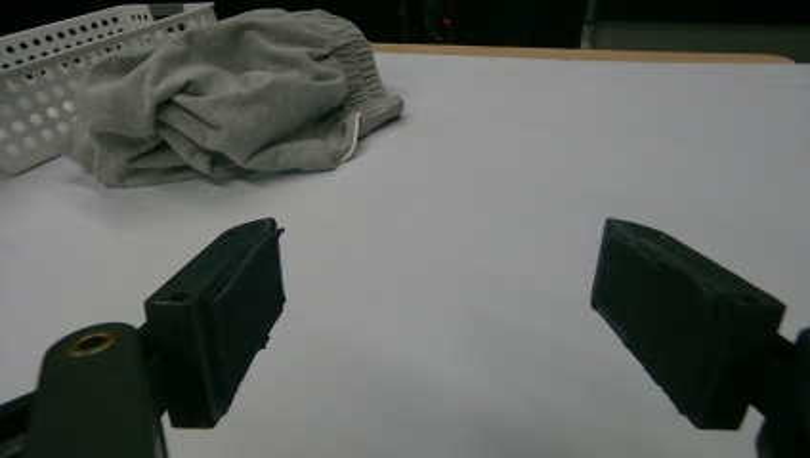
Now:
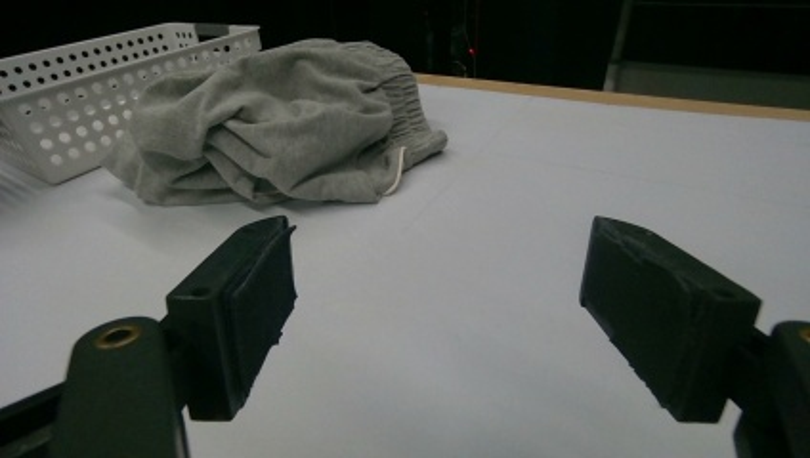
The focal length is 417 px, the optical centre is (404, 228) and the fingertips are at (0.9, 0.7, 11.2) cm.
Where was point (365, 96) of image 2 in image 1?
[316, 63]
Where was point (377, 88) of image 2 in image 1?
[329, 56]
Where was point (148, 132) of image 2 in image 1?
[95, 112]
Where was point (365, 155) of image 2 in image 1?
[322, 124]
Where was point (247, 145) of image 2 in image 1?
[197, 119]
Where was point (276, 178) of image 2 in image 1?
[229, 150]
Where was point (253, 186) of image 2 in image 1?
[209, 160]
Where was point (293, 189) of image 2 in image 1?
[248, 160]
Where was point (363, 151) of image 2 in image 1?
[320, 120]
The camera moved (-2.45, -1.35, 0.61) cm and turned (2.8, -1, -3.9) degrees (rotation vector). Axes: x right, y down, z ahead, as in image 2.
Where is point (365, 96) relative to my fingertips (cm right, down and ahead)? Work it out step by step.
In image 1: (316, 63)
Lens distortion: small
Without the rotation = (316, 63) rotated by (-2.8, 1, 3.9) degrees = (336, 81)
Parallax in x = 336 - 365 = -29 px
Pixels from centre = 336 - 404 = -68 px
Depth = (focal length × move right - pixels from centre × move ahead) / parallax = (417 × (-2.45) - (-68) × 0.61) / (-29) = (-1021.65 - (-41.48)) / (-29) = -980.17 / (-29) = 33.8 cm
Right of the camera = (x - centre x) × depth / focal length = (365 - 404) × 33.8 / 417 = -3.2 cm
Down from the camera = (y - centre y) × depth / focal length = (96 - 228) × 33.8 / 417 = -10.7 cm
From the fingertips = (right, down, depth) - fingertips = (-3.2, -10.7, 33.8) - (0.9, 0.7, 11.2) = (-4.1, -11.4, 22.6) cm
Between the fingers? no
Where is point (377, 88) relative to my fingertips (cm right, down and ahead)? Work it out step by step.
In image 1: (329, 56)
Lens distortion: small
Without the rotation = (329, 56) rotated by (-2.8, 1, 3.9) degrees = (349, 75)
Parallax in x = 349 - 377 = -28 px
Pixels from centre = 349 - 404 = -55 px
Depth = (focal length × move right - pixels from centre × move ahead) / parallax = (417 × (-2.45) - (-55) × 0.61) / (-28) = (-1021.65 - (-33.55)) / (-28) = -988.1 / (-28) = 35.3 cm
Right of the camera = (x - centre x) × depth / focal length = (377 - 404) × 35.3 / 417 = -2.3 cm
Down from the camera = (y - centre y) × depth / focal length = (88 - 228) × 35.3 / 417 = -11.9 cm
From the fingertips = (right, down, depth) - fingertips = (-2.3, -11.9, 35.3) - (0.9, 0.7, 11.2) = (-3.2, -12.6, 24.1) cm
Between the fingers? no
